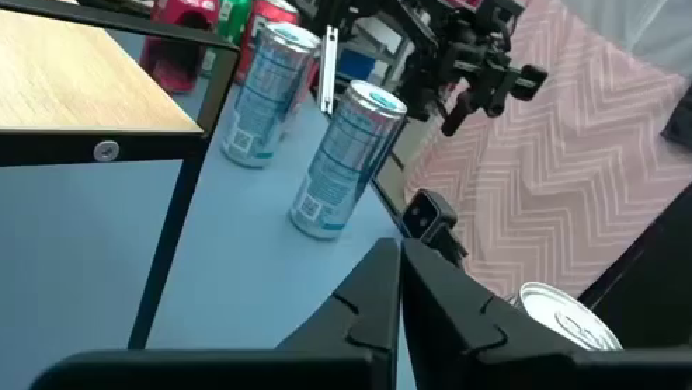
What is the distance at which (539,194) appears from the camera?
236.5 centimetres

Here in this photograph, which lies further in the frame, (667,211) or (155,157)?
(667,211)

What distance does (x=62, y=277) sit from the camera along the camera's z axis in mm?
291

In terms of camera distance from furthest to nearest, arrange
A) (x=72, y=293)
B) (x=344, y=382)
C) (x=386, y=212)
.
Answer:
(x=386, y=212) → (x=72, y=293) → (x=344, y=382)

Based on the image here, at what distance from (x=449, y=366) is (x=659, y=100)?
2.45m

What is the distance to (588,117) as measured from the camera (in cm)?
224.1

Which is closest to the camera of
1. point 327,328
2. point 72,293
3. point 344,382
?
point 344,382

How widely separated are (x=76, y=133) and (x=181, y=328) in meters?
0.18

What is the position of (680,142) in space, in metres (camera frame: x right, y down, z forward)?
(1.420, -0.223, 1.869)

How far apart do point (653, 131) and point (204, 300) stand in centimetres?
228.3

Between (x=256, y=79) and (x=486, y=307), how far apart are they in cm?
40.5

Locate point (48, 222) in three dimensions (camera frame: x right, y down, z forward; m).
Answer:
(-0.209, 0.019, 0.322)

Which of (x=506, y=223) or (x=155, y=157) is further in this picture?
(x=506, y=223)

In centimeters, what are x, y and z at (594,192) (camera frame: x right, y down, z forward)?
(120.8, -1.0, 216.7)

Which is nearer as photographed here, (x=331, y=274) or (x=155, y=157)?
(x=155, y=157)

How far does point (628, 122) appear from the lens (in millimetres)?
2099

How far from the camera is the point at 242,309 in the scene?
338mm

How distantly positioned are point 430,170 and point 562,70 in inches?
39.03

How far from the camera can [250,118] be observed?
0.45 meters

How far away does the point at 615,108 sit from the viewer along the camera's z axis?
215.3 centimetres

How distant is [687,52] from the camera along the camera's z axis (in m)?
1.96

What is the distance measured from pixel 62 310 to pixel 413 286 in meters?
0.26

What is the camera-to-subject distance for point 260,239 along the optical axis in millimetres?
423
